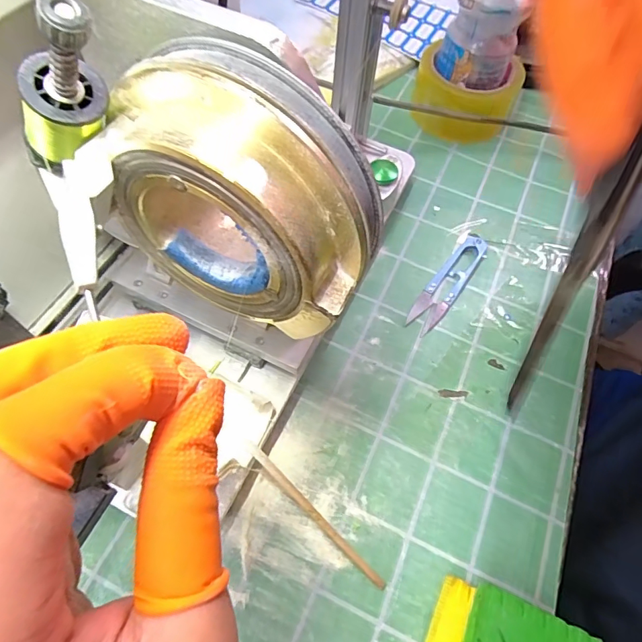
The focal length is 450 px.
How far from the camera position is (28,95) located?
15.1 cm

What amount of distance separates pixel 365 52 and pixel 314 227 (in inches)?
8.83

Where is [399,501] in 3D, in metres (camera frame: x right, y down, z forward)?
(0.049, 0.112, 0.280)

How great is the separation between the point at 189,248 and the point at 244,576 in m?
0.186

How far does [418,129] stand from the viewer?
0.449 m

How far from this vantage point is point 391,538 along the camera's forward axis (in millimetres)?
269

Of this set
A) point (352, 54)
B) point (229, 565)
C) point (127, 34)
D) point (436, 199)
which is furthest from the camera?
point (436, 199)

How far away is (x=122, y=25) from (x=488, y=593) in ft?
1.015

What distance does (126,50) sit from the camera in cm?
17.9

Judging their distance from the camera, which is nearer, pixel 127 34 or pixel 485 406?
pixel 127 34

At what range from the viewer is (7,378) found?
0.104 m

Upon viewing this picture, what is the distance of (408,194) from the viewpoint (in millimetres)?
407

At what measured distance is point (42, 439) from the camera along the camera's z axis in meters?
0.087

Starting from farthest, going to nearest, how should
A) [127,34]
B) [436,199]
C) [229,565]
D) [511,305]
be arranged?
[436,199] > [511,305] > [229,565] > [127,34]

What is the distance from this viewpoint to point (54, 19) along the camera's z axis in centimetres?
12.7

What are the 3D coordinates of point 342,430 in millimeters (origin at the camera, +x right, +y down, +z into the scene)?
(14, 72, 299)

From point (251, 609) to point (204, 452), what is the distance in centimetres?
17.8

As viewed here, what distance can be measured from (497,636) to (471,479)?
0.085 metres

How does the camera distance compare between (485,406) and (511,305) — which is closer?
(485,406)

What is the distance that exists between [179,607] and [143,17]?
0.188 meters

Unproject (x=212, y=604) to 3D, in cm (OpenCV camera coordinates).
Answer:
(-2.6, 6.7, 10.7)

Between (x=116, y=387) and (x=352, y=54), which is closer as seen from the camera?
(x=116, y=387)

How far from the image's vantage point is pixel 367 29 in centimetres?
30.4
